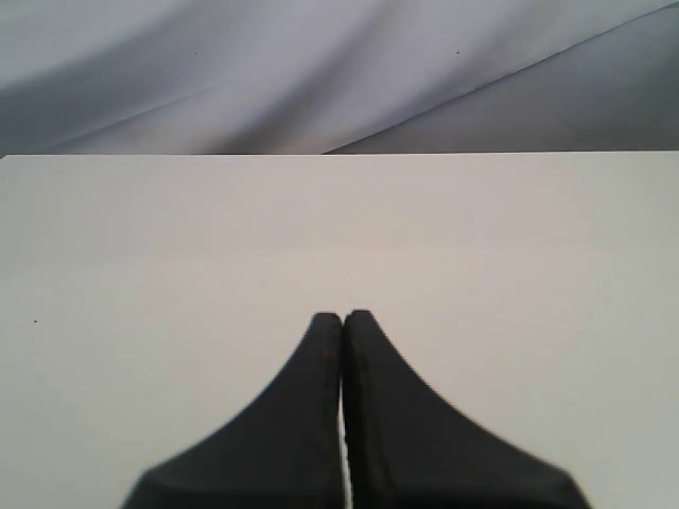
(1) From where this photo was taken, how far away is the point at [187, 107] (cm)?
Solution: 90.2
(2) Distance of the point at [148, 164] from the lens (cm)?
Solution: 67.0
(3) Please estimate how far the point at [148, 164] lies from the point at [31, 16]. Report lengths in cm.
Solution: 38.4
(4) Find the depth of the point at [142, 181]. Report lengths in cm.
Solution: 62.6
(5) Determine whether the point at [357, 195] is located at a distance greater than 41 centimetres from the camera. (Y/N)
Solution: Y
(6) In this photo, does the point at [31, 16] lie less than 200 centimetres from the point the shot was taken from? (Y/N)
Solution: Y
